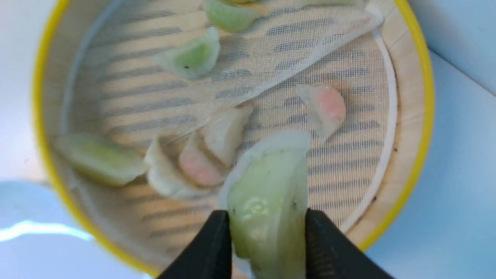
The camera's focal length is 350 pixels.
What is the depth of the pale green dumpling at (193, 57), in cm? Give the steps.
True span ≈ 4.2 cm
Edge pixels: (167, 71), (219, 44)
Apparent span = √((219 − 167)² + (71 − 44)²) = 59 px
Distance = focal length × true span ÷ apparent span = 350 × 4.2 ÷ 59 = 24.9 cm
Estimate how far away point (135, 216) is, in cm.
26.1
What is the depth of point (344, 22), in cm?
24.8
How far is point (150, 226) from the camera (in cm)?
26.2
